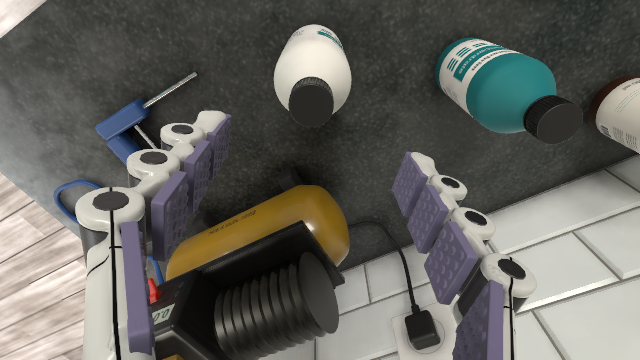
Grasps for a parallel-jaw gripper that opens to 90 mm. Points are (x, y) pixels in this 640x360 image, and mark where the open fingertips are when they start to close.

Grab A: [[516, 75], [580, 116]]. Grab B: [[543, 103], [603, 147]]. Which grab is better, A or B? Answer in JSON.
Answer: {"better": "A", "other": "finger_hits_object"}

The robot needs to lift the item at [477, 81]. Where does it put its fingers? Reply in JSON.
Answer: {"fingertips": [[505, 145], [583, 95]]}

